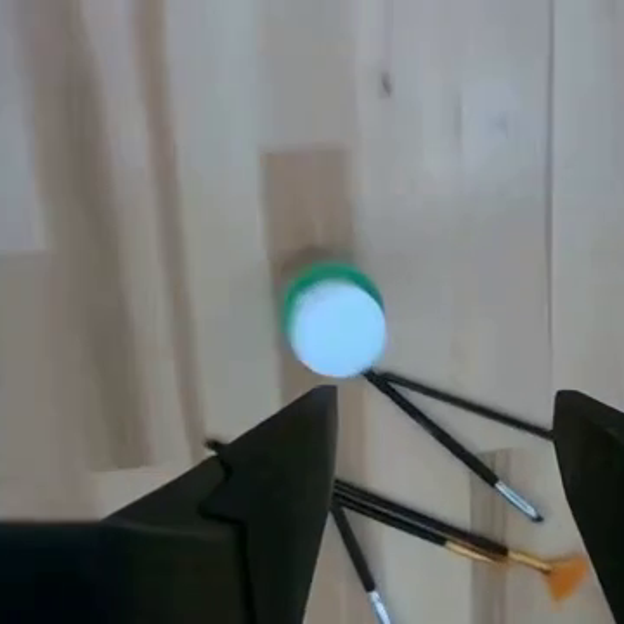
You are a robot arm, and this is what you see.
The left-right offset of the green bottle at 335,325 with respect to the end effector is three centimetres left.
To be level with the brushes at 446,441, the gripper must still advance fourteen centimetres.
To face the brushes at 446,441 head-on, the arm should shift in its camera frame down.
